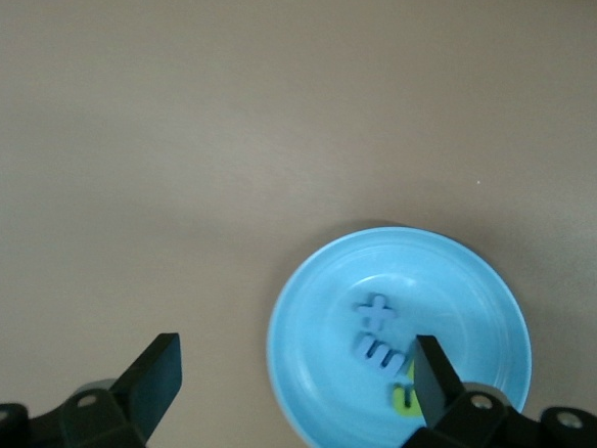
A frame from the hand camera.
Taken left-right from the claw, the blue plate at (438,289) is located 10.2 cm to the right.
The remaining forward travel before the fingers are even with the blue plate at (438,289) is 15.0 cm.
